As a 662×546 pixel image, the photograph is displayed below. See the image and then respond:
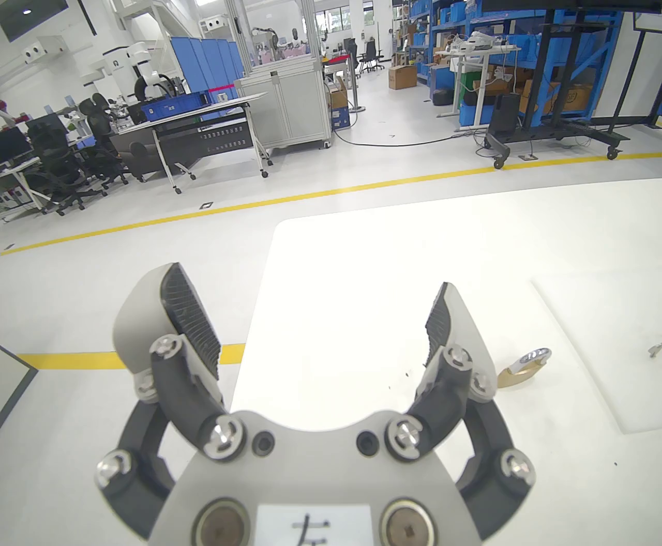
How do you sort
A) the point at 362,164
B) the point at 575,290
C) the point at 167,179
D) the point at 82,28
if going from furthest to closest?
1. the point at 82,28
2. the point at 167,179
3. the point at 362,164
4. the point at 575,290

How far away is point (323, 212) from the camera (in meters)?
2.081

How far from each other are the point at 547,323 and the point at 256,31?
3782 millimetres

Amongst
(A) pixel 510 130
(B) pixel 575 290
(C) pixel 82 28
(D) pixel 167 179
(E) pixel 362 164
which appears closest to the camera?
(B) pixel 575 290

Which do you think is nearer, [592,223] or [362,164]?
[592,223]

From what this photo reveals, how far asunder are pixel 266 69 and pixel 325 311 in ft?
11.216

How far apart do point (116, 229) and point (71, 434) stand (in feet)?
7.484

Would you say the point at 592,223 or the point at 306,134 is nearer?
the point at 592,223

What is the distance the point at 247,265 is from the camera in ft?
5.796

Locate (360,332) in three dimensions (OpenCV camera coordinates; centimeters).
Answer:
(5.1, 7.7, 32.7)

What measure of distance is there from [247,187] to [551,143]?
3103 mm

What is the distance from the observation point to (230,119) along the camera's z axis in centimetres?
267.9

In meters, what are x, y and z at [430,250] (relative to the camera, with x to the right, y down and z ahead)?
(0.182, -0.041, 0.412)

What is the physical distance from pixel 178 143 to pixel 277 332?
11.144 feet

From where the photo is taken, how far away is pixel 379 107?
14.012ft

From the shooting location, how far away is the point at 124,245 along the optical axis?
2335 millimetres

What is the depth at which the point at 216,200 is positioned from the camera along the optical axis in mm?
2679

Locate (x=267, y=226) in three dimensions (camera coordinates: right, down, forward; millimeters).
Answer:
(-466, -411, 2096)

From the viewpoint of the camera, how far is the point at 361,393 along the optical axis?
274mm

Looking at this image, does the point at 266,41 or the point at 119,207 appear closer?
the point at 266,41

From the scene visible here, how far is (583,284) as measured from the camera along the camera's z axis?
1.033ft

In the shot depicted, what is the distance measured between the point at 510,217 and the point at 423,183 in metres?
1.893

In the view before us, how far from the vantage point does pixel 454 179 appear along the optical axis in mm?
2060
